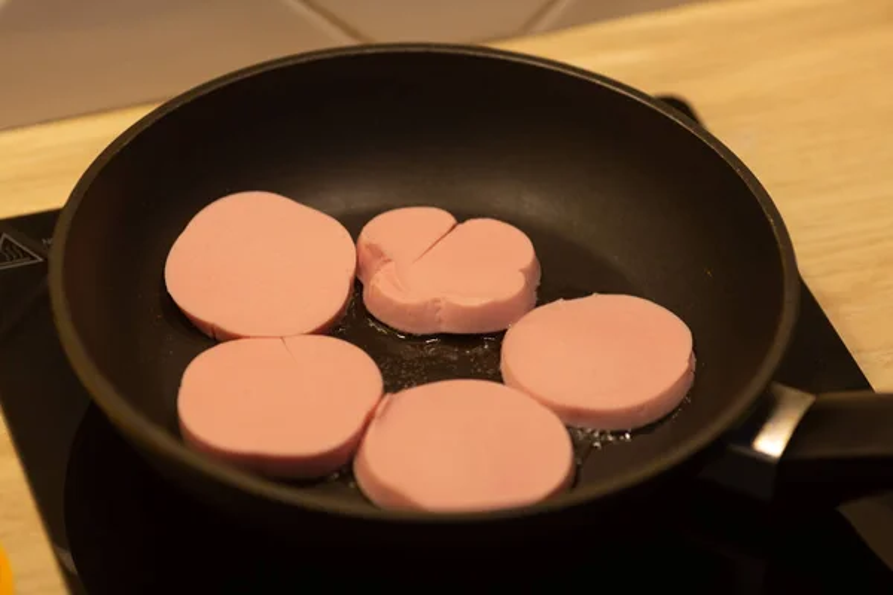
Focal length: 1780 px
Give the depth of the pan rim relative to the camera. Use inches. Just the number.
21.9

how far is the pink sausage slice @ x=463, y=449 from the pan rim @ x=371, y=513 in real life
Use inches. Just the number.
3.3

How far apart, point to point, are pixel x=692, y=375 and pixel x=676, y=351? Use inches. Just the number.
0.5

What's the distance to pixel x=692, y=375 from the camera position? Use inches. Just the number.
27.7

